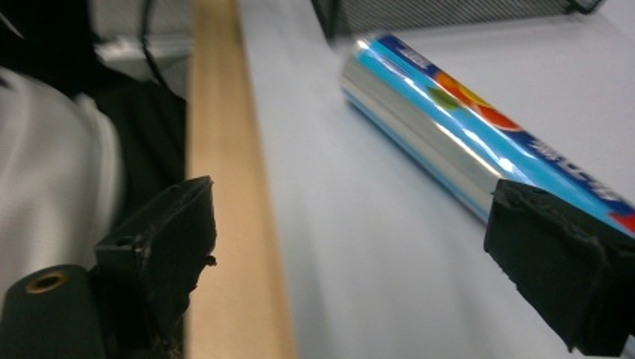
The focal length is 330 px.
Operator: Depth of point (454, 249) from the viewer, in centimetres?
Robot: Its depth is about 21.6 cm.
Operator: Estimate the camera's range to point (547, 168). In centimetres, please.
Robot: The camera is 18.1 cm from point (547, 168).
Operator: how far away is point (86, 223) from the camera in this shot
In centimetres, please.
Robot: Point (86, 223) sits about 22.3 cm away.
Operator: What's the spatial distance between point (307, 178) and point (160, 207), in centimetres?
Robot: It comes to 17.2 cm.
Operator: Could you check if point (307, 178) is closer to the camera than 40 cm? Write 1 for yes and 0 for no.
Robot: 1
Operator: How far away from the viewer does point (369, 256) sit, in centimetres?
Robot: The depth is 21.0 cm.
